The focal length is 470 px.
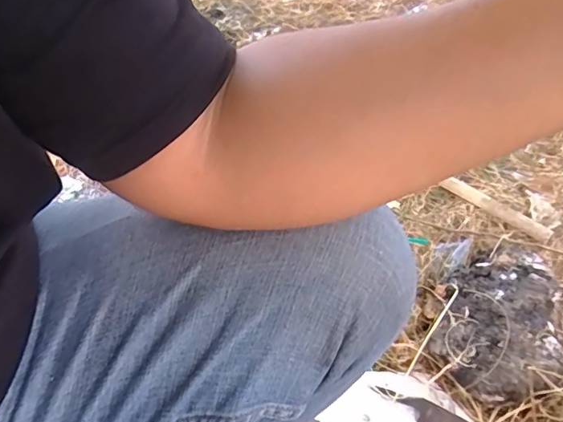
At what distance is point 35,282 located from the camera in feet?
1.04

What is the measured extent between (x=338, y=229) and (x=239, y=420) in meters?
0.13

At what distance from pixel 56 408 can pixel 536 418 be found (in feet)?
1.84

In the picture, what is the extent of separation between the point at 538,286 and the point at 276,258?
51.2 centimetres

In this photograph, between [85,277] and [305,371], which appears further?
[85,277]

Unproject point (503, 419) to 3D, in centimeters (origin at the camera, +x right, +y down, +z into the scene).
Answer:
(27.1, 25.5, 57.3)

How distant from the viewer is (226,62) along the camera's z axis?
26.0 cm

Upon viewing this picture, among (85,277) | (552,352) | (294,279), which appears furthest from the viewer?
(552,352)

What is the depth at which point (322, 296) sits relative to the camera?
27.1 cm

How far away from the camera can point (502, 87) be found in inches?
8.67

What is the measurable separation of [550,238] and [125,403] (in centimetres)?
75.2

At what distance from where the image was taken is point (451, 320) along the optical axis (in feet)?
2.10

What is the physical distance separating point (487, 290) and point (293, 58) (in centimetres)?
53.1

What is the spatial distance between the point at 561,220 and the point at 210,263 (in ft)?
2.55

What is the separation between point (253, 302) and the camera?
0.27 meters

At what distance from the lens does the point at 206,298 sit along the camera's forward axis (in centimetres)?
28.0

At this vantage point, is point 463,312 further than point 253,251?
Yes

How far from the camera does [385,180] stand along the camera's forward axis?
0.23 metres

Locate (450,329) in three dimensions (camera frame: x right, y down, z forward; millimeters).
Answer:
(227, 160, 632)

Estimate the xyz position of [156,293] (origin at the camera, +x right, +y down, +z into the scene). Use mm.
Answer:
(-75, 50, 286)

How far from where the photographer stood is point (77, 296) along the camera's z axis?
0.999 feet

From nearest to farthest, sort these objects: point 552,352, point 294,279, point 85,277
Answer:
point 294,279 → point 85,277 → point 552,352
